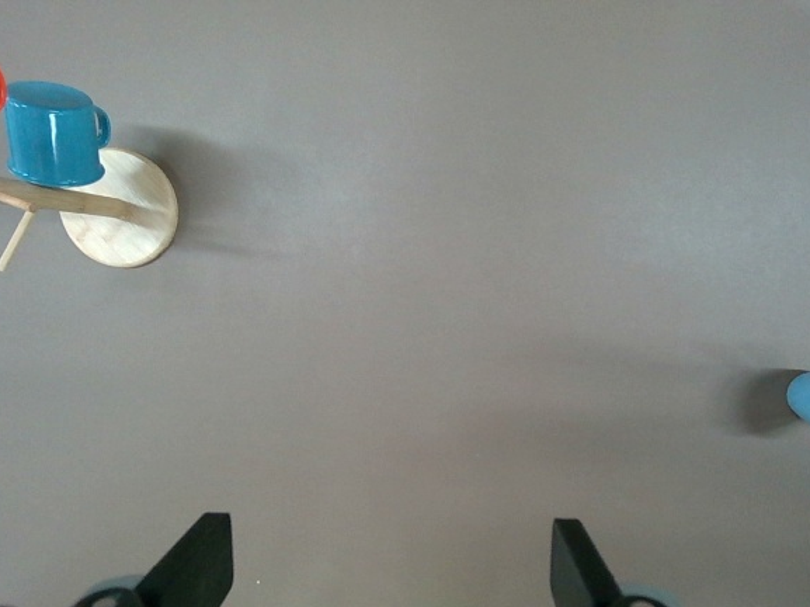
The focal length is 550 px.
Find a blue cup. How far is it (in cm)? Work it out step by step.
Location: (59, 129)
Edges: (57, 85), (57, 186)
Apparent size = 186 - 85 = 101 px
True size: about 8.8 cm
Depth = focal length * true size / apparent size = 550 * 8.8 / 101 = 47.9 cm
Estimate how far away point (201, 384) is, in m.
0.646
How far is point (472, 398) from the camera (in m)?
0.646
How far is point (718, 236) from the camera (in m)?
0.615
